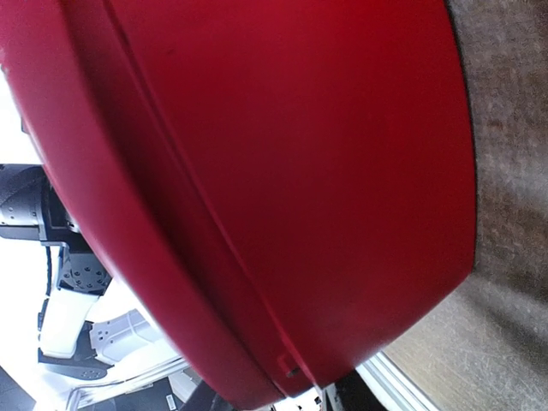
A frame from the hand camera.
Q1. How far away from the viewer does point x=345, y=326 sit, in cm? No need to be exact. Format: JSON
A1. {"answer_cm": 5}

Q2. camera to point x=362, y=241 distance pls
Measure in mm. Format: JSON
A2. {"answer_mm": 49}

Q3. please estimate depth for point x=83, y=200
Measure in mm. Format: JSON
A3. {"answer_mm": 34}

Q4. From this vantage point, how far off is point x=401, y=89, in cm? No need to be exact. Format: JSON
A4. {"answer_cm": 4}

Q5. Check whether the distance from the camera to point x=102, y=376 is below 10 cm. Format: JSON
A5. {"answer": false}

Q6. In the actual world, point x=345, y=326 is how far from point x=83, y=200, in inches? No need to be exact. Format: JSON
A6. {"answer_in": 2}

